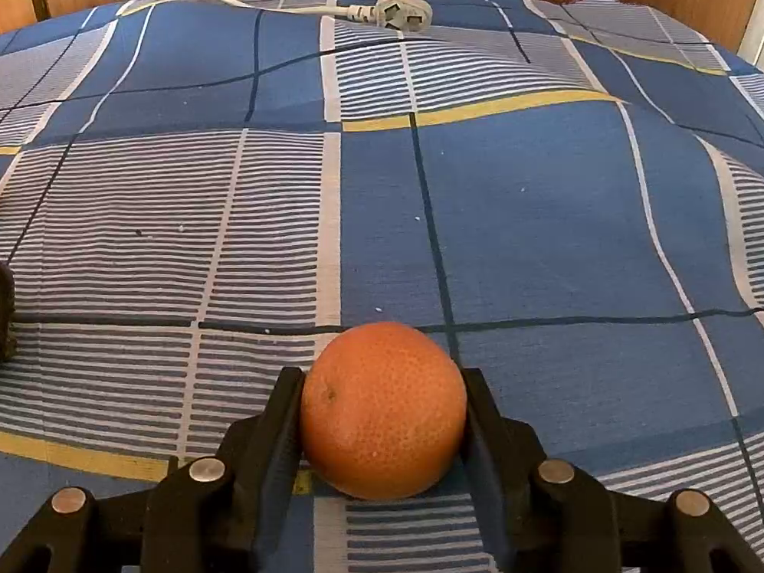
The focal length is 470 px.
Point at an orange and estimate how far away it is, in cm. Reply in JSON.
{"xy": [383, 409], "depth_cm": 9.1}
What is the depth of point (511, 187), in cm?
18.5
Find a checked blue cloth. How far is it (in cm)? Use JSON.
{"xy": [544, 196], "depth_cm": 18.2}
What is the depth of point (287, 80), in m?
0.225
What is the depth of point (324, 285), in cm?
14.9
